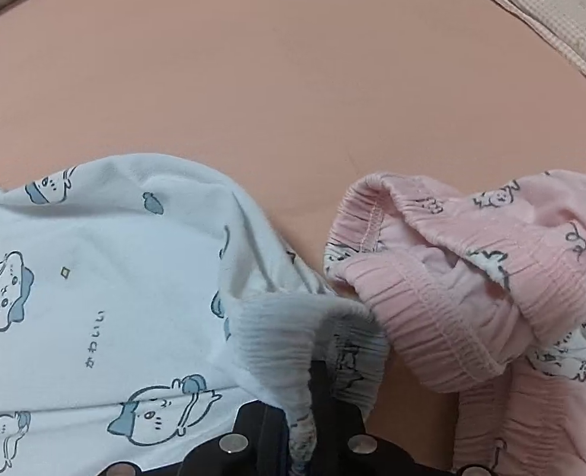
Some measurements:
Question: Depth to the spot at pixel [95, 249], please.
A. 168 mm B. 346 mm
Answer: A

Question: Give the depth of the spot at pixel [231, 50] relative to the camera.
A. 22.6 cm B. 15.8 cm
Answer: A

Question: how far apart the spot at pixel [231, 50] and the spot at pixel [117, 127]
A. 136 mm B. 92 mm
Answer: B

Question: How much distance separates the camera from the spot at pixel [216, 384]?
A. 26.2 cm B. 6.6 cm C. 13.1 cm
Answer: C

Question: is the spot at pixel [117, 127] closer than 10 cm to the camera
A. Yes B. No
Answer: B

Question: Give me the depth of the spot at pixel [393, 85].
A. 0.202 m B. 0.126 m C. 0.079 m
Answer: A

